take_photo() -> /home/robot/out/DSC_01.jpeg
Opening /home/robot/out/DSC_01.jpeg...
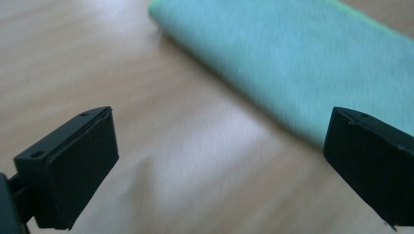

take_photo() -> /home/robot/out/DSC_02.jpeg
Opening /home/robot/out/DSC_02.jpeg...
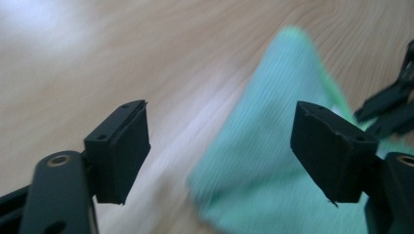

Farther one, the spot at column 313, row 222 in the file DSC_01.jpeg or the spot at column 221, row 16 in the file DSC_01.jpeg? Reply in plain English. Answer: Between the spot at column 313, row 222 in the file DSC_01.jpeg and the spot at column 221, row 16 in the file DSC_01.jpeg, the one lying at greater depth is the spot at column 221, row 16 in the file DSC_01.jpeg.
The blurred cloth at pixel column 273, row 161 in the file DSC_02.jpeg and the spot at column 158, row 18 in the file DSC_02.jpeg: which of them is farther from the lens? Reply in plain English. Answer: Looking at the blurred cloth at pixel column 273, row 161 in the file DSC_02.jpeg and the spot at column 158, row 18 in the file DSC_02.jpeg, the one further back is the spot at column 158, row 18 in the file DSC_02.jpeg.
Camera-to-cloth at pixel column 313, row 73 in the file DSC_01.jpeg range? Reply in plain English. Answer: The z-distance from the camera to the cloth at pixel column 313, row 73 in the file DSC_01.jpeg is 147 mm.
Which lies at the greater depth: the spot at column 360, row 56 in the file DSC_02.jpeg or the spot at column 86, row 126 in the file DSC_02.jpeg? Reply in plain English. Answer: Out of the spot at column 360, row 56 in the file DSC_02.jpeg and the spot at column 86, row 126 in the file DSC_02.jpeg, the one further from the camera is the spot at column 360, row 56 in the file DSC_02.jpeg.
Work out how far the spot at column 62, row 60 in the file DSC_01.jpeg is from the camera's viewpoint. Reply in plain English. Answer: The spot at column 62, row 60 in the file DSC_01.jpeg lies at roughly 154 mm from the camera.
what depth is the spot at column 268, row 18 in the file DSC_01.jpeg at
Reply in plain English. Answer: The camera is separated from the spot at column 268, row 18 in the file DSC_01.jpeg by 173 mm.
